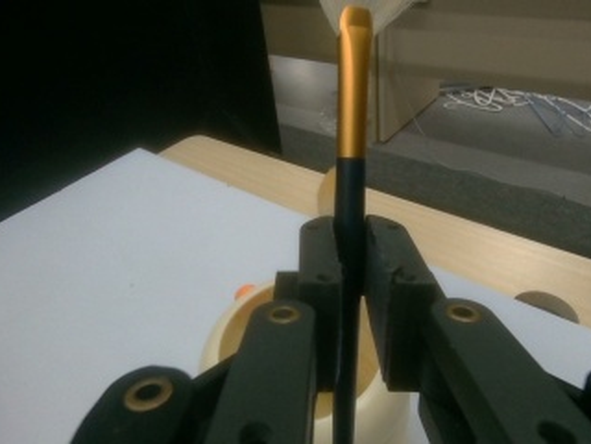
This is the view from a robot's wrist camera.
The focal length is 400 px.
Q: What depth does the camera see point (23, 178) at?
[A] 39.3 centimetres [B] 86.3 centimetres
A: B
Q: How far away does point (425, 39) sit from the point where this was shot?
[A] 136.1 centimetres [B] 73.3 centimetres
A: A
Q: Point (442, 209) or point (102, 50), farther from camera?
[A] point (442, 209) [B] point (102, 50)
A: A
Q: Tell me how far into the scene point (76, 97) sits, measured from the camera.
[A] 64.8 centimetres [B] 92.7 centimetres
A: B
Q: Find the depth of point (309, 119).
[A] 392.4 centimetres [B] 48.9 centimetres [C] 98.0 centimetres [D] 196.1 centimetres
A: D
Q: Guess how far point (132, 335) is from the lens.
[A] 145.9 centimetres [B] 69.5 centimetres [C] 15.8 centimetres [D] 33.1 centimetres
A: D
